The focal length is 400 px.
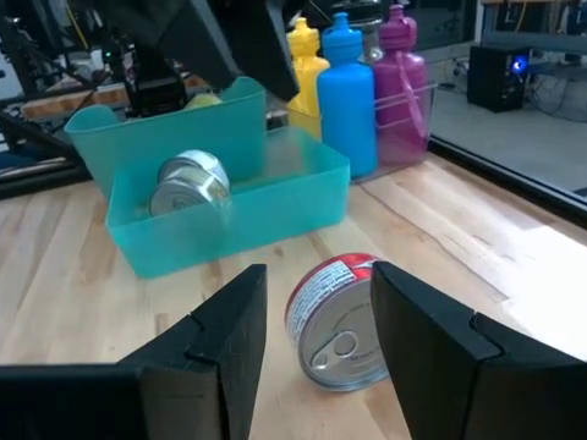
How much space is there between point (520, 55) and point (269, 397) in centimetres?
364.6

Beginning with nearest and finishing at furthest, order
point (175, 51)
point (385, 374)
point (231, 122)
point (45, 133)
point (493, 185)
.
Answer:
point (175, 51) → point (385, 374) → point (493, 185) → point (231, 122) → point (45, 133)

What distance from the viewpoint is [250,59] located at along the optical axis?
22.7 cm

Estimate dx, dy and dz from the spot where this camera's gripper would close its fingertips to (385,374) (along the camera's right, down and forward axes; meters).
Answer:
(0.053, 0.085, 0.157)

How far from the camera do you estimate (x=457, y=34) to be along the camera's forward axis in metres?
4.990

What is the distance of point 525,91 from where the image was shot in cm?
325.8

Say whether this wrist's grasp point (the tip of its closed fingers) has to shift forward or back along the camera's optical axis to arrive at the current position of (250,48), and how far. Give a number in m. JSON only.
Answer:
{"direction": "forward", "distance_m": 0.117}

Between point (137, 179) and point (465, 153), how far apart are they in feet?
1.447

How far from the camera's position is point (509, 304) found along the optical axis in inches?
12.15

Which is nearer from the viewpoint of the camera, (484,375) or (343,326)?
(484,375)

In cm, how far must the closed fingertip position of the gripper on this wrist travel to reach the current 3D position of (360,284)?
12.5

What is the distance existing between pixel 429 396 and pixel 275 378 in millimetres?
222

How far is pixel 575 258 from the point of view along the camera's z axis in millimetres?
345

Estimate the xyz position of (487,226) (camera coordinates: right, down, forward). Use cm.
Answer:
(19.7, 0.7, 40.6)

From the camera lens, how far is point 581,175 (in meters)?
2.147

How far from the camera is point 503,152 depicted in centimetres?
255.5

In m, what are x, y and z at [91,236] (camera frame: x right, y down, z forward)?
(-0.258, 0.021, 0.502)

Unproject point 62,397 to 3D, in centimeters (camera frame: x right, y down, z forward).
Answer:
(-2.1, 1.6, 3.5)

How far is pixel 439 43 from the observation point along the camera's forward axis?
16.496ft

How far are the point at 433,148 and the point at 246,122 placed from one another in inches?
10.97

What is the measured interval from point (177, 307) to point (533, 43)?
365.9 cm

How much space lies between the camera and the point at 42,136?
2.065 ft

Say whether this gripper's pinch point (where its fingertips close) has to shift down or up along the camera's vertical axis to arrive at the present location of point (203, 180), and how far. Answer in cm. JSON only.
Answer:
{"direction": "up", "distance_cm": 5.9}

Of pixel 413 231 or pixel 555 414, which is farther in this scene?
pixel 413 231

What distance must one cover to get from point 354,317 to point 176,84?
53.1cm

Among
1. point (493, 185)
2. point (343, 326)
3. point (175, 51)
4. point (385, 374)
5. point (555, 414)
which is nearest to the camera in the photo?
point (555, 414)

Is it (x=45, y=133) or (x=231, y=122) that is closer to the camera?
(x=231, y=122)
